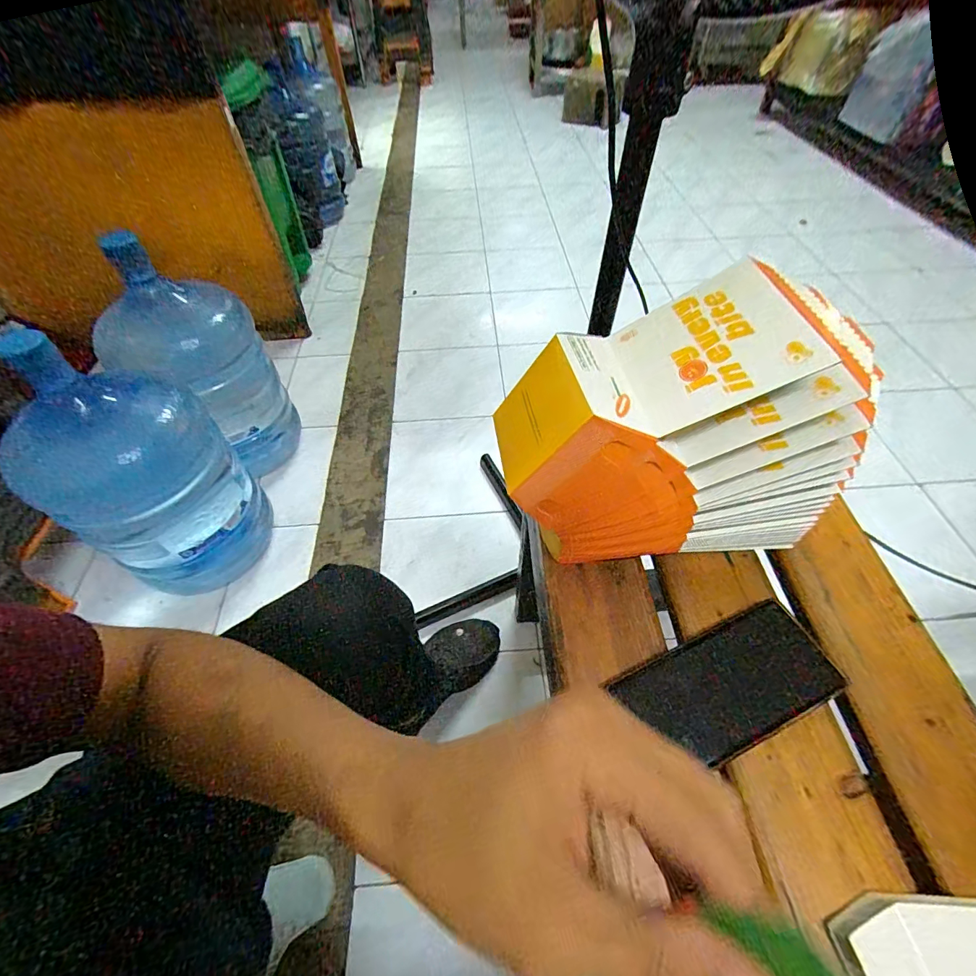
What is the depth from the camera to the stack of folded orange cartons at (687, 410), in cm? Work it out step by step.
Opposite edges: (494, 412), (876, 410)
Real span across the view ≈ 29.8 cm
Apparent span = sqrt((876 - 494)^2 + (412 - 410)^2) = 382 px
Focal length ≈ 440 px
Depth = focal length * real span / apparent span = 440 * 29.8 / 382 = 34.3 cm
